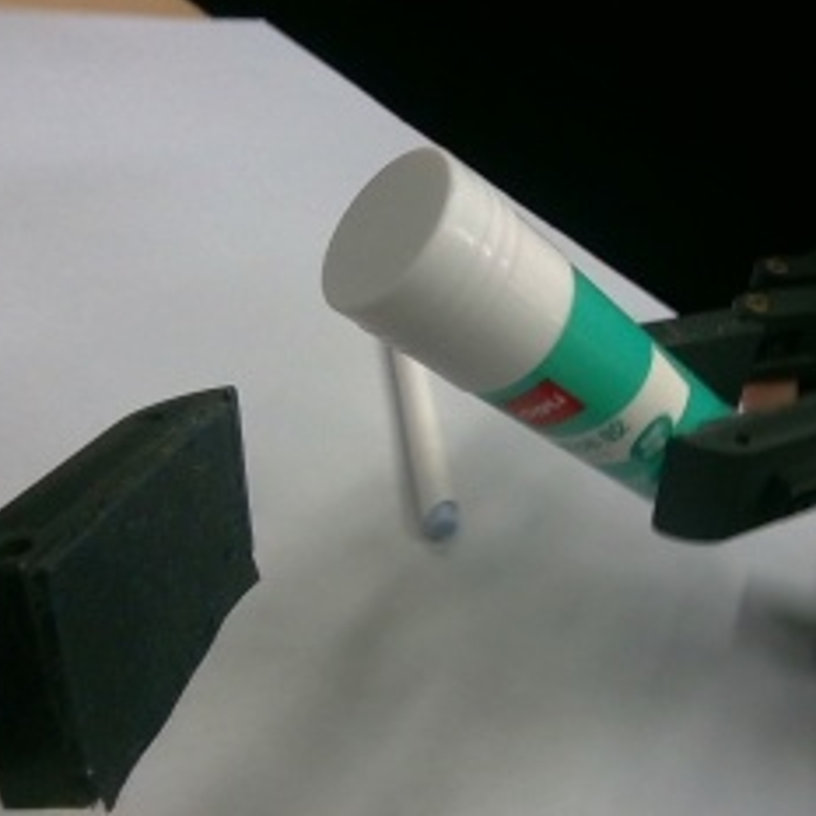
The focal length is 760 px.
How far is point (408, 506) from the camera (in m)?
0.26
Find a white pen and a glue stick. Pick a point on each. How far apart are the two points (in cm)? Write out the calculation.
White pen: at (418, 436), depth ≈ 27.2 cm
Glue stick: at (516, 334), depth ≈ 10.5 cm
Difference in the image plane ≈ 4.3 cm
Depth difference = 27.2 - 10.5 = 16.7 cm
Straight-line distance = √(difference in the image plane² + depth difference²) = √(4.3² + 16.7²) = 17.2 cm
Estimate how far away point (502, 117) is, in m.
1.03
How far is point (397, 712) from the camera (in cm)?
20.0
